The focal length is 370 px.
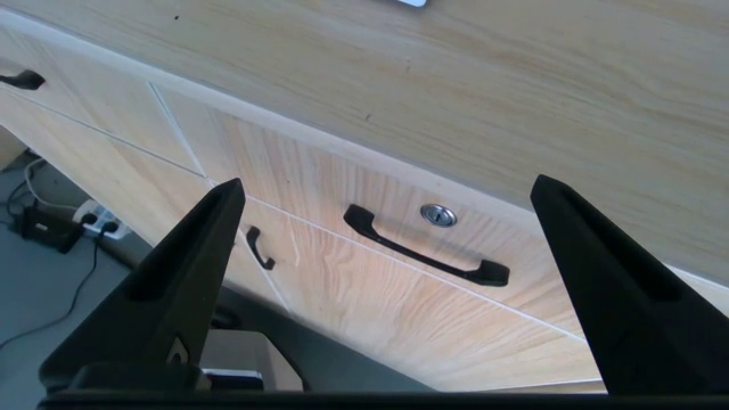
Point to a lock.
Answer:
[433, 213]

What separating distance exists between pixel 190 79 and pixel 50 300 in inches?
42.28

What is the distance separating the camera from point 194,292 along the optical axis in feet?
0.275

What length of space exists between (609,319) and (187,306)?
0.310 feet

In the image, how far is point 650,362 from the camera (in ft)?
0.235

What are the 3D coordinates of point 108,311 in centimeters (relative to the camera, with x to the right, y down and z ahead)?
(-4.8, 2.1, 7.0)

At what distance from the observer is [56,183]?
1116 millimetres

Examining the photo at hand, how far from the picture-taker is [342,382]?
0.957 metres

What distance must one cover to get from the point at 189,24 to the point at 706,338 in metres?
0.335

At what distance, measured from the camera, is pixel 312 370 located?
3.156ft

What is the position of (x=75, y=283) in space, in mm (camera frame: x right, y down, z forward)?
(-791, 221, 1010)

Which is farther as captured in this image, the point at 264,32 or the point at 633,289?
the point at 264,32

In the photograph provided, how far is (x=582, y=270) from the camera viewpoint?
95mm

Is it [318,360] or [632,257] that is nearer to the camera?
[632,257]

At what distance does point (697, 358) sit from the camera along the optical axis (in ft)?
0.209

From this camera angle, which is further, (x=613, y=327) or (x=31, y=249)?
(x=31, y=249)

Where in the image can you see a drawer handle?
(426, 259)

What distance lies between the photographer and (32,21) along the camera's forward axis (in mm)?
269

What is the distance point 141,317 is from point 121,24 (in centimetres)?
29.5
